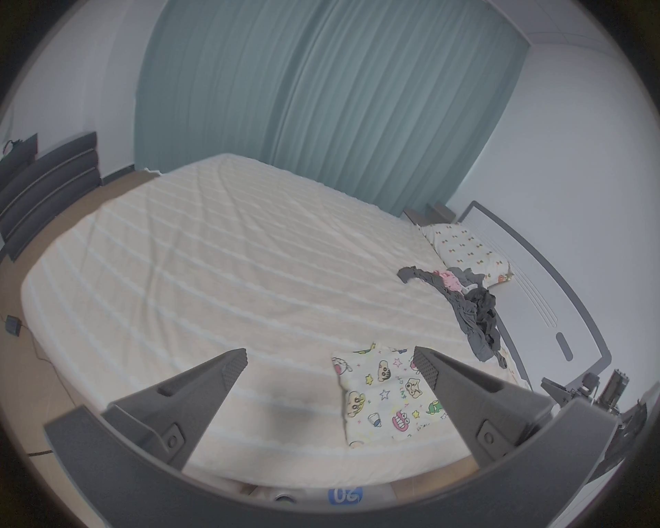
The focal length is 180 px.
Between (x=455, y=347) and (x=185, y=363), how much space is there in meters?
0.770

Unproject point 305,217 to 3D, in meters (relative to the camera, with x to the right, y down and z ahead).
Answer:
(-0.102, -0.209, 0.776)

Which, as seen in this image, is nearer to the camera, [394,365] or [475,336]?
[394,365]

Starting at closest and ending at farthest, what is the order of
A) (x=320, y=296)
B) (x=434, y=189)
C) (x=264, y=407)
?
(x=264, y=407) < (x=320, y=296) < (x=434, y=189)

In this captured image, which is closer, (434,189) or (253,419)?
(253,419)

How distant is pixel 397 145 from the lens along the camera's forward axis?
49.82 inches

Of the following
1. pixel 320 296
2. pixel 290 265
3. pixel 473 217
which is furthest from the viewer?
pixel 473 217

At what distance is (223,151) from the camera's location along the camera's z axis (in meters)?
1.277

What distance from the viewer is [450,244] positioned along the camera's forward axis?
1075mm

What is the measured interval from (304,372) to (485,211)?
1630mm

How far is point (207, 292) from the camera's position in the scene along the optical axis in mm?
354

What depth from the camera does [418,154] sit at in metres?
1.300

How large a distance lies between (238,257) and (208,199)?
0.354 m

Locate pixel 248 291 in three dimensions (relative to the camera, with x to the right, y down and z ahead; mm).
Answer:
(-195, 66, 405)

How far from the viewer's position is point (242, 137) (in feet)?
3.979

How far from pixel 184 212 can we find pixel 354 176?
134.3 cm

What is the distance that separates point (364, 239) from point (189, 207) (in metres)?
0.735

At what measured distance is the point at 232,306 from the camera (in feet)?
1.180

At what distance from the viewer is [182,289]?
33.0cm

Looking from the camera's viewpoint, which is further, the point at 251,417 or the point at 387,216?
the point at 387,216

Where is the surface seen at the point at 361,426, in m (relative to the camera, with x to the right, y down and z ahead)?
(0.062, 0.310, 0.263)

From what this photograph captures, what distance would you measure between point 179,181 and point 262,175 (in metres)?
0.483

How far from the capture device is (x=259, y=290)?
419 millimetres
